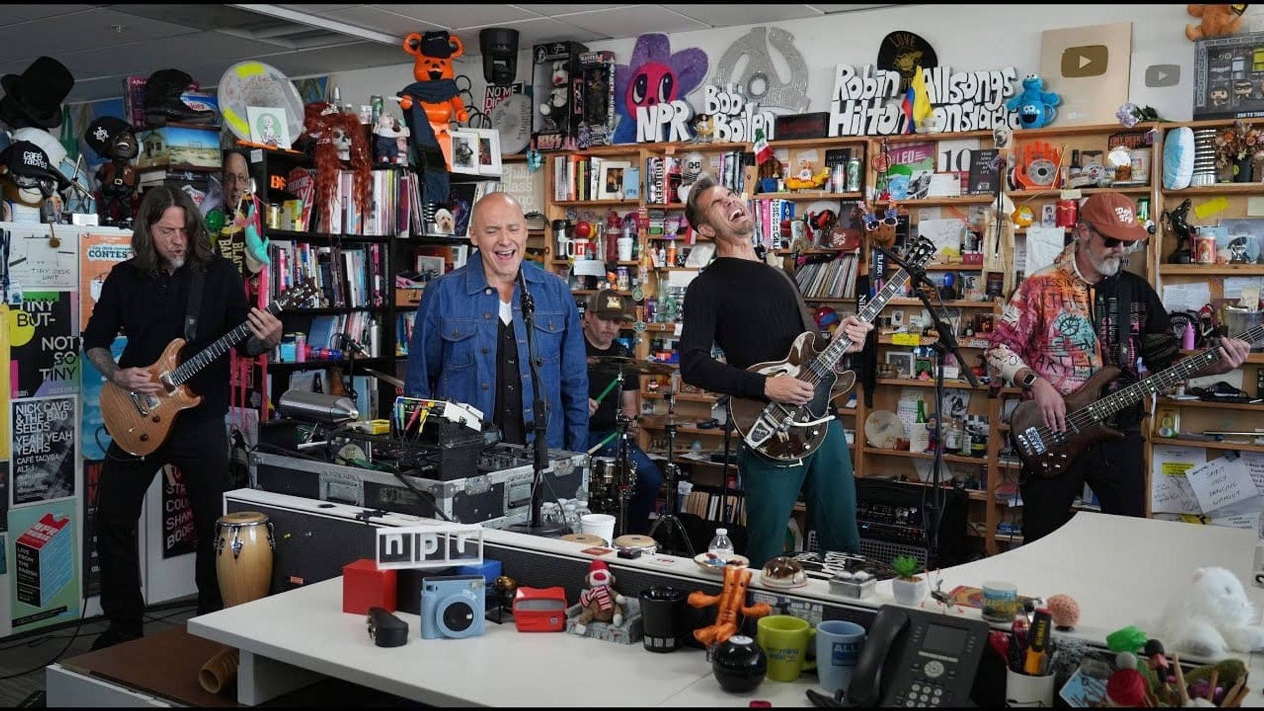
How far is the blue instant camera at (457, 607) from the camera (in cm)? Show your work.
Endpoints: (420, 607), (485, 607)
Actual span ≈ 12.7 cm
Span in the image = 485 − 420 = 65 px
Focal length ≈ 1080 px
Distance from the camera = focal length × actual span / span in the image = 1080 × 12.7 / 65 = 211.0 cm
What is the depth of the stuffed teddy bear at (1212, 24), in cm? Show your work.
Endpoints: (1187, 25), (1242, 24)
Actual span ≈ 25.1 cm
Span in the image = √((1242 − 1187)² + (25 − 24)²) = 55 px
Distance from the camera = focal length × actual span / span in the image = 1080 × 25.1 / 55 = 492.9 cm
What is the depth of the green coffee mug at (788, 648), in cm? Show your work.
Endpoints: (785, 614), (785, 682)
Actual span ≈ 11.8 cm
Span in the image = 682 − 614 = 68 px
Distance from the camera = focal length × actual span / span in the image = 1080 × 11.8 / 68 = 187.4 cm
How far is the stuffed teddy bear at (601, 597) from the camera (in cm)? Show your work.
Endpoints: (597, 560), (597, 623)
Actual span ≈ 12.3 cm
Span in the image = 623 − 560 = 63 px
Distance from the camera = focal length × actual span / span in the image = 1080 × 12.3 / 63 = 210.9 cm
